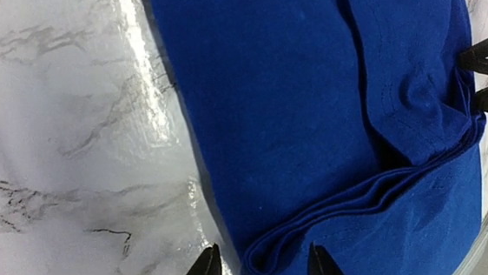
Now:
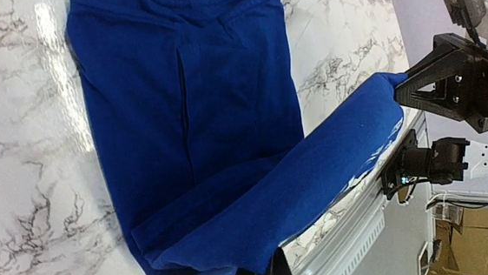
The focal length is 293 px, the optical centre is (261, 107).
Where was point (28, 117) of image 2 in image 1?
[99, 140]
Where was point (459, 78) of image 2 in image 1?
out of view
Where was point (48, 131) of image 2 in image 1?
[145, 172]
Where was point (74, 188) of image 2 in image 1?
hidden
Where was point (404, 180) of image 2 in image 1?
out of view
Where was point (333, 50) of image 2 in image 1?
out of view
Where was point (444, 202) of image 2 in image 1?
out of view
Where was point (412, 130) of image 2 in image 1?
out of view
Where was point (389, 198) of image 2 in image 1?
out of view
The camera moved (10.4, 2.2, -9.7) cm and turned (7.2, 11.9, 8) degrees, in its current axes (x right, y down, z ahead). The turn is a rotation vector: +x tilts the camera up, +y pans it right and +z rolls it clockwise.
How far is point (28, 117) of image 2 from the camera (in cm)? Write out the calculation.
Match in image 1: (99, 140)
Lens distortion: too large to triangulate
Depth by eye ≈ 16.7 cm
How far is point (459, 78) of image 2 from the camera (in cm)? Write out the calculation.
Match in image 1: out of view, so can't triangulate
Depth by eye ≈ 22.2 cm
